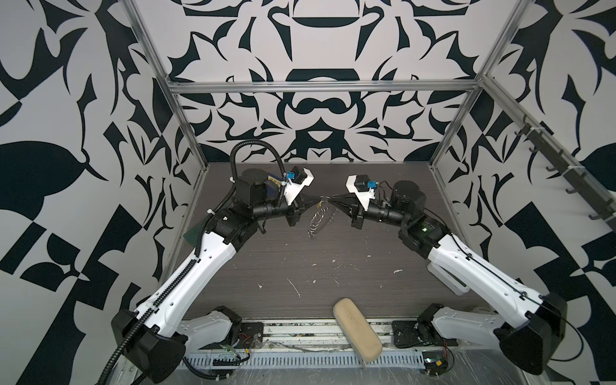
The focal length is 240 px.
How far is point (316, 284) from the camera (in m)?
0.859
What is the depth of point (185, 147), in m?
1.114
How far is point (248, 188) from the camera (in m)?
0.492
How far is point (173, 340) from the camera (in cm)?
41.1
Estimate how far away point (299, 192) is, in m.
0.569
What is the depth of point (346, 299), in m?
0.793
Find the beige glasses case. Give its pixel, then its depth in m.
(368, 345), 0.702 m
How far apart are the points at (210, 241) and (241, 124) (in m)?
0.752
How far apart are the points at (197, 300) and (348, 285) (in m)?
0.548
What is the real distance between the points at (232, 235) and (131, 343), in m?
0.241
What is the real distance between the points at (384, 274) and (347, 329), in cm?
24.4
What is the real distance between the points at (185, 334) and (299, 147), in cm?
89.2
